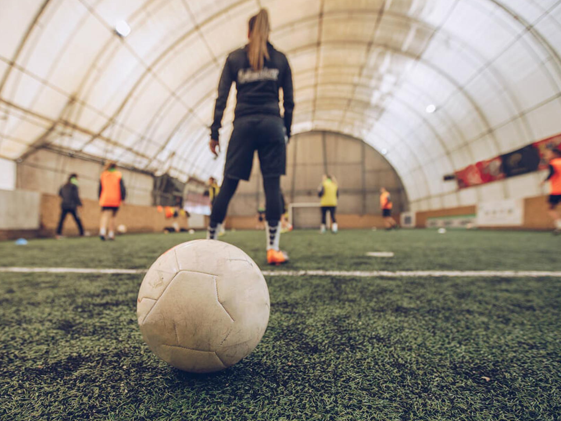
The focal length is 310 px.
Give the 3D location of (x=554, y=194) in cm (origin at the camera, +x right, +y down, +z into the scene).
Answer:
(601, -35, 754)

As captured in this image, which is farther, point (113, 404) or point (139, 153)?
point (139, 153)

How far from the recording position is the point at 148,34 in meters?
9.38

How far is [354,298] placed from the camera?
1.75 metres

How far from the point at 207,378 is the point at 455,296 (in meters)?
1.55

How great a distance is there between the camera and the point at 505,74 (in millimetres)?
12384

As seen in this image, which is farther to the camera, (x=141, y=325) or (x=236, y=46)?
(x=236, y=46)

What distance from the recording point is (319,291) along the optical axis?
73.7 inches

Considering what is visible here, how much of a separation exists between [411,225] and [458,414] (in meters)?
23.5

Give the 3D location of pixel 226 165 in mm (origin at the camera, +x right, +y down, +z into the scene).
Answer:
(-495, -398, 2655)

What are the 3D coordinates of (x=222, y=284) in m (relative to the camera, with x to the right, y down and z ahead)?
(-0.17, 0.21, 0.84)

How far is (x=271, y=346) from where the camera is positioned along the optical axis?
105 cm

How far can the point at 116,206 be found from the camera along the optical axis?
6723 mm

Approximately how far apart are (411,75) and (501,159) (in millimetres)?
5397

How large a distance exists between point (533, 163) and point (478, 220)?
4053mm

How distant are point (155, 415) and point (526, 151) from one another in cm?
1588

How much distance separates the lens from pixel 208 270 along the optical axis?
0.86 metres

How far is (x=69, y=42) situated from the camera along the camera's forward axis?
26.4 ft

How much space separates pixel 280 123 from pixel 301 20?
1107 cm

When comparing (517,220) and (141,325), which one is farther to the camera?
(517,220)

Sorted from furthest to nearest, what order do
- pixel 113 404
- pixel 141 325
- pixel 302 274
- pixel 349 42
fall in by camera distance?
pixel 349 42
pixel 302 274
pixel 141 325
pixel 113 404

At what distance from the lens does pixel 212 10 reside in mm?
9639

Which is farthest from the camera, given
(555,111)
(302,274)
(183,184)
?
(183,184)
